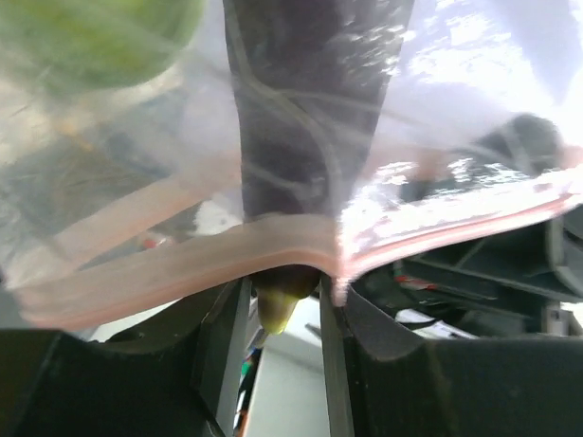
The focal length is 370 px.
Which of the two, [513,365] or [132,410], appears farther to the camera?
[132,410]

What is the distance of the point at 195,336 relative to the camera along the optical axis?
76 mm

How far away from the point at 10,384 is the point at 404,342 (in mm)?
58

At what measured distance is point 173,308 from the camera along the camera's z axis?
9.2cm

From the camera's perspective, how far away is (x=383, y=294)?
0.970 feet

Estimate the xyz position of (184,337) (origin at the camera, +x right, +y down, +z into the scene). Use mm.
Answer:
(-20, 23, 70)

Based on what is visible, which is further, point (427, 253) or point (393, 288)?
point (393, 288)

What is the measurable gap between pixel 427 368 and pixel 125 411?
0.043 m

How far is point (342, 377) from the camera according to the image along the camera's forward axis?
6.6 centimetres

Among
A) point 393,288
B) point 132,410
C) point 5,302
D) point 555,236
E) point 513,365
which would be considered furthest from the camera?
point 5,302

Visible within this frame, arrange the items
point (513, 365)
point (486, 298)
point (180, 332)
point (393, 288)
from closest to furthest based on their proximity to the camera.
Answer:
point (513, 365), point (180, 332), point (486, 298), point (393, 288)

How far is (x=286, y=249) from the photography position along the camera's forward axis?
4.50 inches

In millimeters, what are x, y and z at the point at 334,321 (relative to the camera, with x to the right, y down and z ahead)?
(10, 24, 85)

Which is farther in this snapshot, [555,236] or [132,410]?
[555,236]

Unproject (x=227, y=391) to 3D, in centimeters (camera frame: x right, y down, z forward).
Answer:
(-1.8, 4.9, 10.4)

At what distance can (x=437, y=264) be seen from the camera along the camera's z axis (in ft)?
0.573

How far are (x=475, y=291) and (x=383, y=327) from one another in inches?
4.84

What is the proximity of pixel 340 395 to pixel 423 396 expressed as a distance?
0.039 metres

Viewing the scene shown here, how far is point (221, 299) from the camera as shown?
100mm

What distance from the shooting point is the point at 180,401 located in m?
0.066

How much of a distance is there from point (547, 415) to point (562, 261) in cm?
16.5

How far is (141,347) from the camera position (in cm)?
6.1

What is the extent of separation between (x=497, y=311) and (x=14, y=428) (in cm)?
21.2
